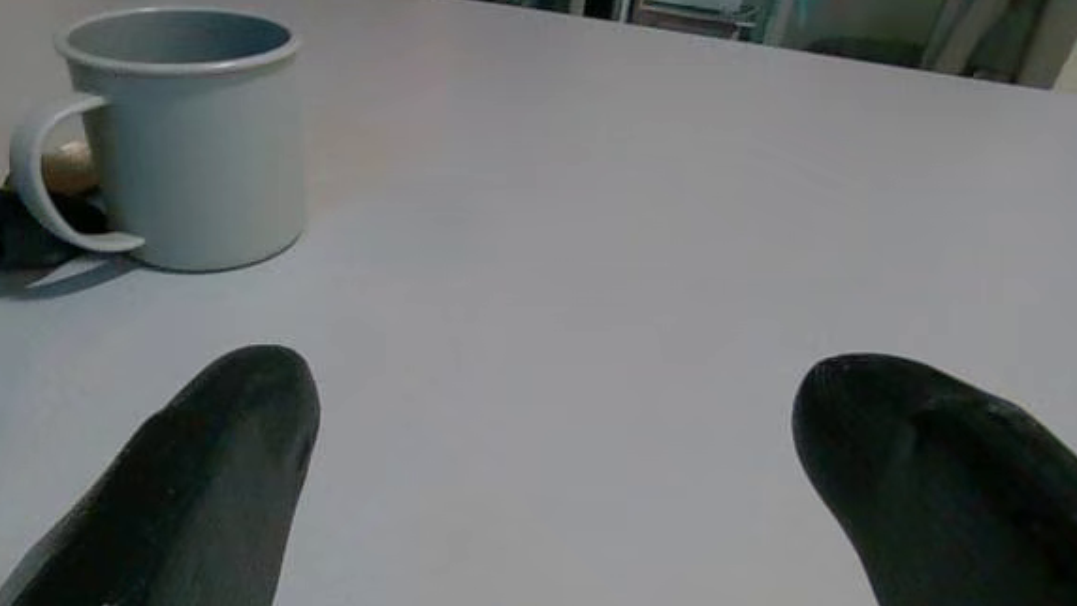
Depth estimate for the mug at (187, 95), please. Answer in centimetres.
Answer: 25.0
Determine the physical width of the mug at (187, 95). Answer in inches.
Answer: 3.8
